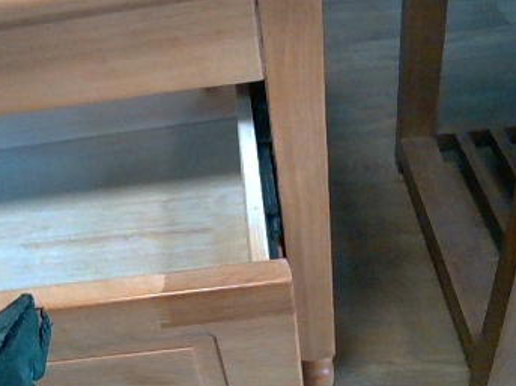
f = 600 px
- How far left/right must the TCP travel to sit in line with the drawer near <118, 212>?
[A] 4 in right
[B] 4 in left
- B
- After a 30 in push forward along its pointing axis, is the end effector still shy of the drawer near <118, 212>?
[A] No
[B] Yes
- A
